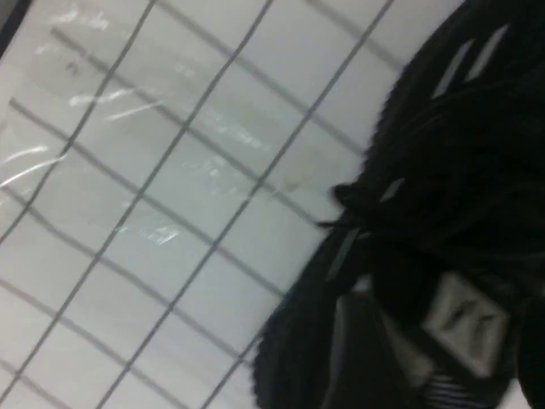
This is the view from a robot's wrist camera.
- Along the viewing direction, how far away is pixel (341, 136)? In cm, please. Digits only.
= 25.2
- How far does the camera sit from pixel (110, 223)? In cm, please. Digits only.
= 26.9
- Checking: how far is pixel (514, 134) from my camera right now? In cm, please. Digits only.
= 23.1
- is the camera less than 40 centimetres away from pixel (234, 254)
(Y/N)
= Y.
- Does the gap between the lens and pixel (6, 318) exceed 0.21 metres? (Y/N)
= Y.
